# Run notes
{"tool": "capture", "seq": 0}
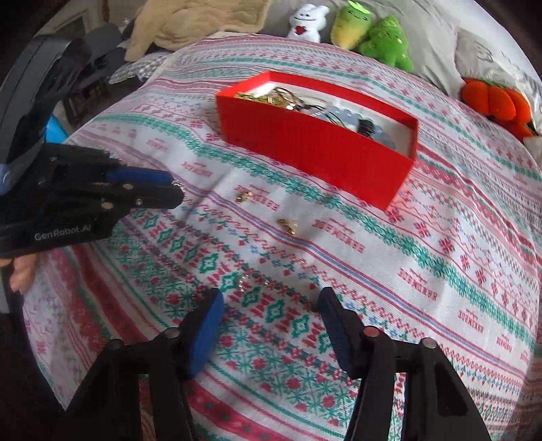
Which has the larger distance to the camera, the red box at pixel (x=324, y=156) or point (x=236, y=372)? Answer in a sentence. It would be the red box at pixel (x=324, y=156).
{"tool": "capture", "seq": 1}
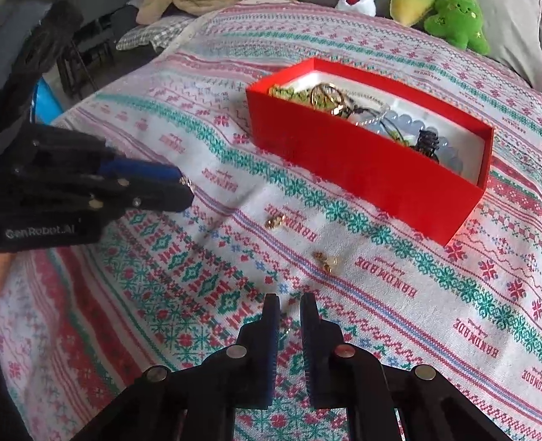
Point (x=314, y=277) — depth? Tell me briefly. Close to 14.4 cm.
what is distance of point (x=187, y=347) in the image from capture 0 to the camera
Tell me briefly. 6.7 cm or so.
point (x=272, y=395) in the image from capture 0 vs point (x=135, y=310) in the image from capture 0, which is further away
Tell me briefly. Looks like point (x=135, y=310) in the image from capture 0.
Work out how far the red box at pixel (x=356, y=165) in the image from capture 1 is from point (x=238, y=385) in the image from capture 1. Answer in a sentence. I'd say 14.1 cm.
